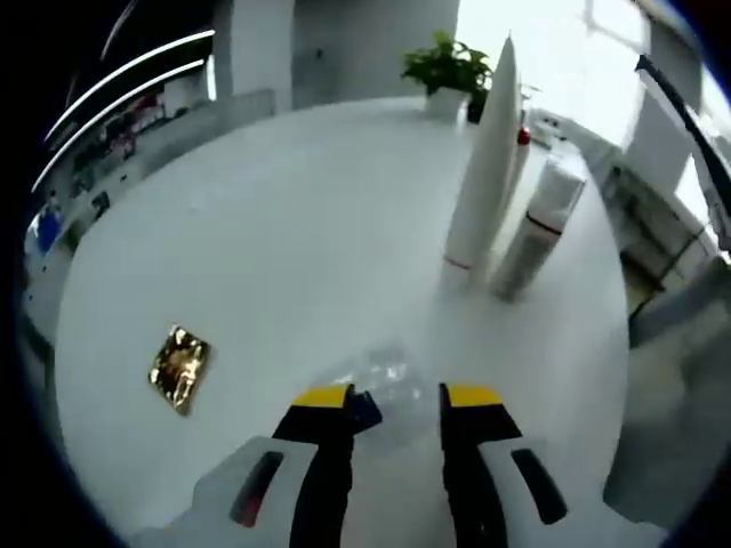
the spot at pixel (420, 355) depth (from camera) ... 6.1 inches
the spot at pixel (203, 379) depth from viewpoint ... 5.0 inches
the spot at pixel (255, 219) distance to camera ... 9.9 inches
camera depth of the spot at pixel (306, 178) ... 12.7 inches
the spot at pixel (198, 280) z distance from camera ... 7.4 inches
